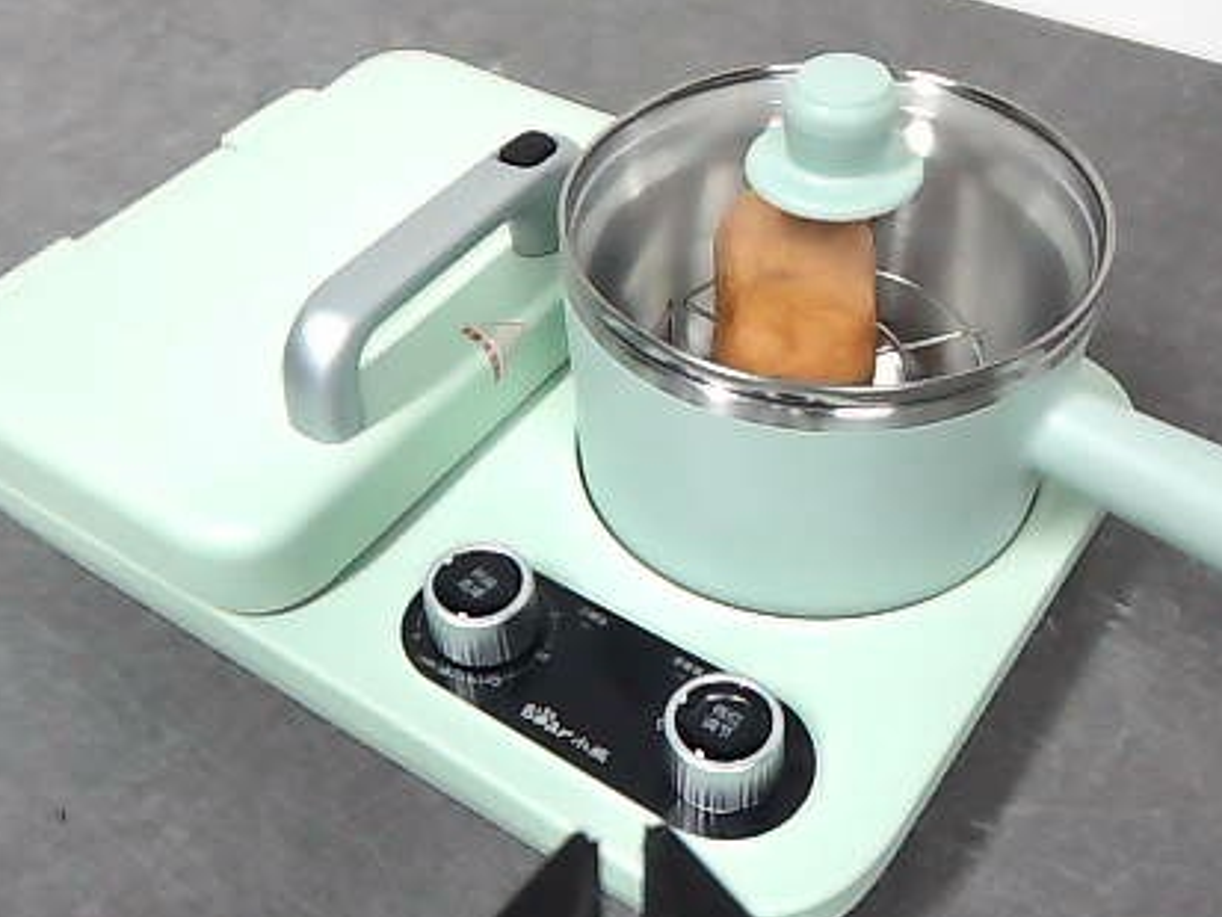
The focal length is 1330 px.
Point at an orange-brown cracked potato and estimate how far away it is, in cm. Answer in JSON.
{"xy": [791, 276], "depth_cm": 38.1}
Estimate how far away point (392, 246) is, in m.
0.415
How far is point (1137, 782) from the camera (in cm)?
42.6
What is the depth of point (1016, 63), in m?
0.703
